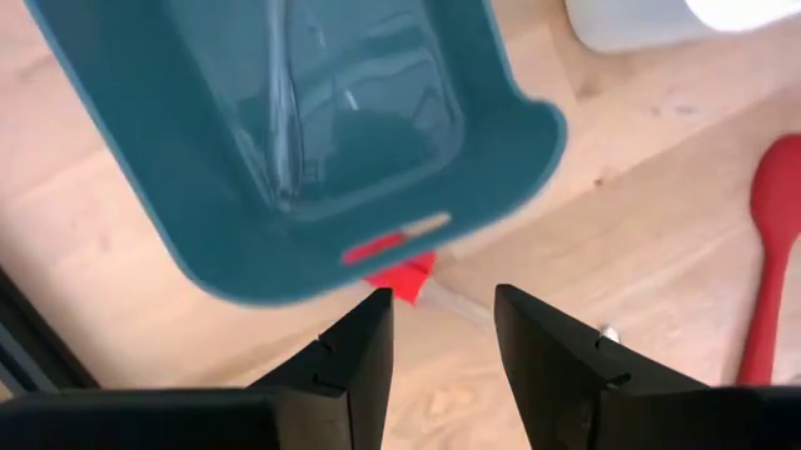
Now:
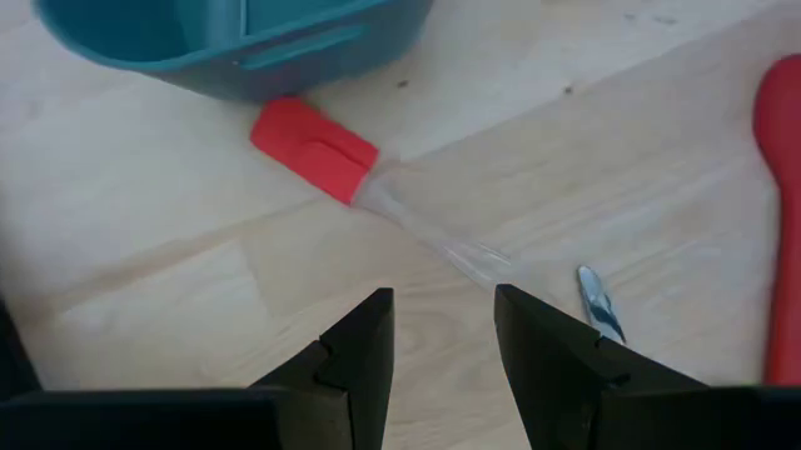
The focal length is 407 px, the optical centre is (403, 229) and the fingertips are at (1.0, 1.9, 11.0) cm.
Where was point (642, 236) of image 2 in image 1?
[652, 297]
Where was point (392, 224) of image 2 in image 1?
[448, 313]
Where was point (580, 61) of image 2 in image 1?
[609, 155]
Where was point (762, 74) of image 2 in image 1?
[763, 152]
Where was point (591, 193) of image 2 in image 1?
[613, 267]
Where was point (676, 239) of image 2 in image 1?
[678, 297]
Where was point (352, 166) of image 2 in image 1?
[415, 273]
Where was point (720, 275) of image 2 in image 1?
[710, 320]
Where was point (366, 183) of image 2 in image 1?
[426, 283]
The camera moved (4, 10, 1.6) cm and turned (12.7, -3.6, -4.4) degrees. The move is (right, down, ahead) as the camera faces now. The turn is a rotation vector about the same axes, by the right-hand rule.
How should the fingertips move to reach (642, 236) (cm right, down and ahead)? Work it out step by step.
Same point in image 1: (652, 297)
Lens distortion: small
With the camera's turn undone = (652, 297) rotated by (-12.7, 3.6, 4.4) degrees = (698, 423)
Shift in y = 423 - 236 = 187 px
Pixels from centre = 423 - 229 = 194 px
Depth = (focal length · move down - pixels from centre · move ahead) / shift = (407 · 10 - 194 · 1.6) / 187 = (4070 - 310.4) / 187 = 3759.6 / 187 = 20.1 cm
Right of the camera = (x - centre x) · depth / focal length = (642 - 403) · 20.1 / 407 = 11.8 cm
Down from the camera = (y - centre y) · depth / focal length = (236 - 229) · 20.1 / 407 = 0.3 cm
From the fingertips = (right, down, depth) - fingertips = (11.8, 0.3, 20.1) - (1.0, 1.9, 11.0) = (10.8, -1.6, 9.1) cm
Between the fingers? no
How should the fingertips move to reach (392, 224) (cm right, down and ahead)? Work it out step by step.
Same point in image 1: (448, 313)
Lens distortion: small
With the camera's turn undone = (448, 313) rotated by (-12.7, 3.6, 4.4) degrees = (468, 419)
Shift in y = 419 - 224 = 195 px
Pixels from centre = 419 - 229 = 190 px
Depth = (focal length · move down - pixels from centre · move ahead) / shift = (407 · 10 - 190 · 1.6) / 195 = (4070 - 304) / 195 = 3766 / 195 = 19.3 cm
Right of the camera = (x - centre x) · depth / focal length = (392 - 403) · 19.3 / 407 = -0.5 cm
Down from the camera = (y - centre y) · depth / focal length = (224 - 229) · 19.3 / 407 = -0.2 cm
From the fingertips = (right, down, depth) - fingertips = (-0.5, -0.2, 19.3) - (1.0, 1.9, 11.0) = (-1.5, -2.1, 8.3) cm
Between the fingers? no
